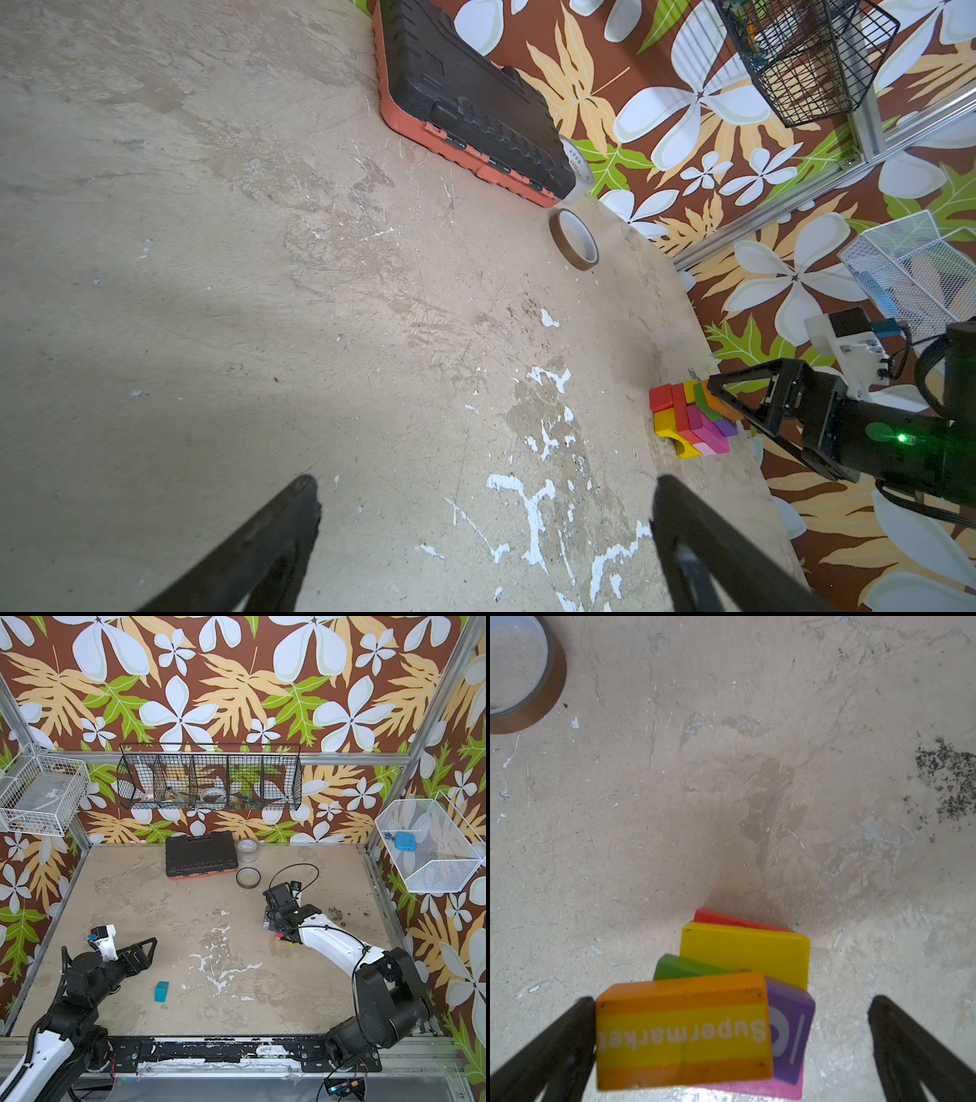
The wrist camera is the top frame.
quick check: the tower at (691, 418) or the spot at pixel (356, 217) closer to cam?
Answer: The spot at pixel (356, 217)
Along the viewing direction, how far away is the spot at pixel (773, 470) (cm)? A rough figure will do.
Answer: 67 centimetres
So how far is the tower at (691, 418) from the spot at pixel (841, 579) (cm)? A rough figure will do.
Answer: 49 centimetres
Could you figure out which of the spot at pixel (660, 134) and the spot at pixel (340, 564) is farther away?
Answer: The spot at pixel (660, 134)
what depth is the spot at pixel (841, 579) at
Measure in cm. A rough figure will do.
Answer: 57 centimetres
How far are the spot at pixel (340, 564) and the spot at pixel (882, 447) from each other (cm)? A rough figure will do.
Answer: 41 centimetres
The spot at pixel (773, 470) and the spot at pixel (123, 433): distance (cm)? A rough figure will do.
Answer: 92 centimetres
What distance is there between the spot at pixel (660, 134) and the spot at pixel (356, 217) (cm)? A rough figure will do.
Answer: 59 centimetres
